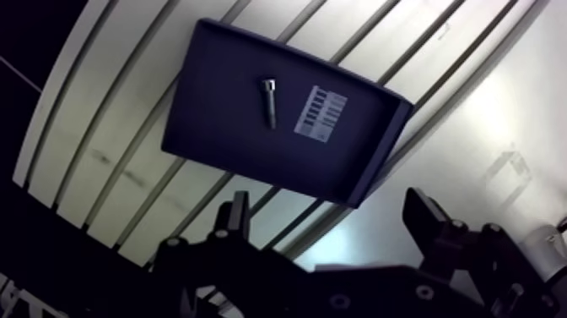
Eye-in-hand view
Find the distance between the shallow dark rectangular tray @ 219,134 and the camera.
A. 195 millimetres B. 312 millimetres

B.

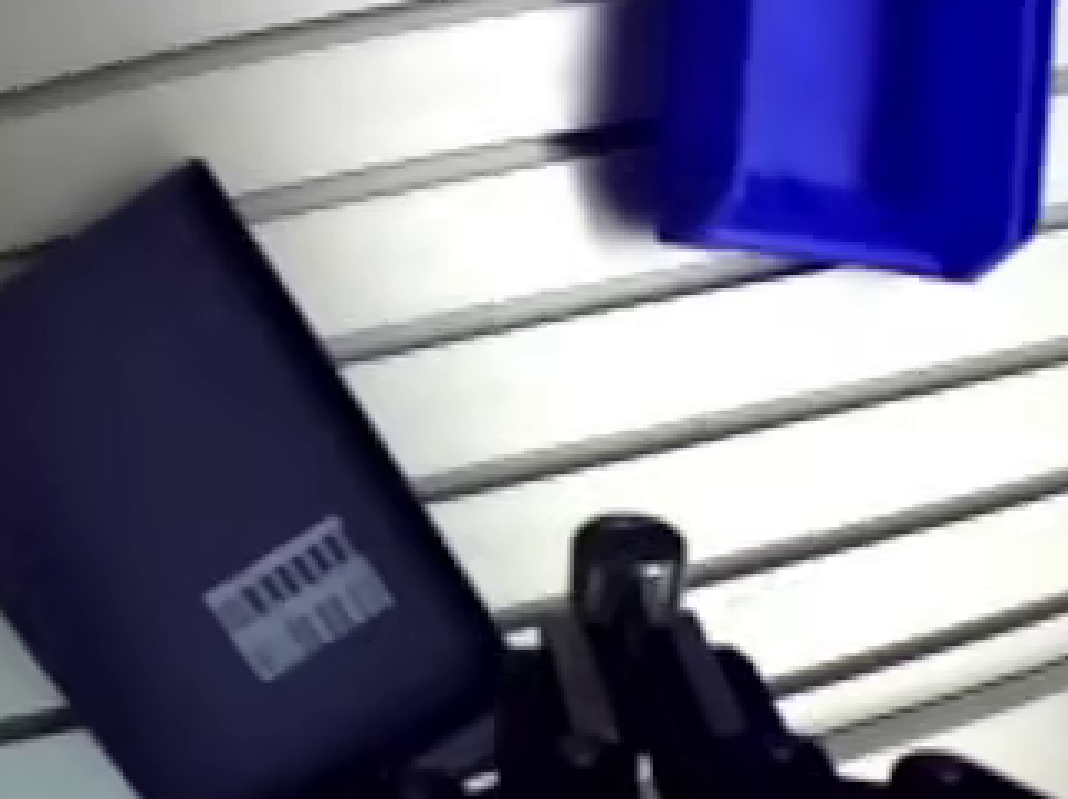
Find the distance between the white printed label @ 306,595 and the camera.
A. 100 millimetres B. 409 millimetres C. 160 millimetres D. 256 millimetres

B.

